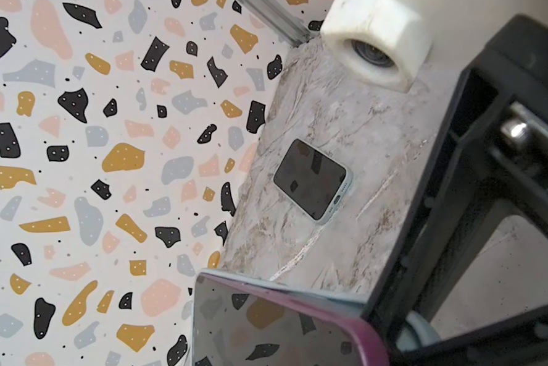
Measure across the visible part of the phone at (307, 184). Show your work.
Physical size ≈ 6.8 cm
Edge pixels: (297, 202), (325, 156)
Size in pixels = sqrt((325 - 297)^2 + (202 - 156)^2) = 54 px
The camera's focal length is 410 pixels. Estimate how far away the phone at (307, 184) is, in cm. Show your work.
Distance = focal length * physical size / size in pixels = 410 * 6.8 / 54 = 51.6 cm
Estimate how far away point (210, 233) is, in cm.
70.8
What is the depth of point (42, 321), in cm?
56.4
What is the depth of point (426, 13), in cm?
12.7
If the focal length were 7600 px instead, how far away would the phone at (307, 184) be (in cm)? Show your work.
Distance = focal length * physical size / size in pixels = 7600 * 6.8 / 54 = 957.0 cm
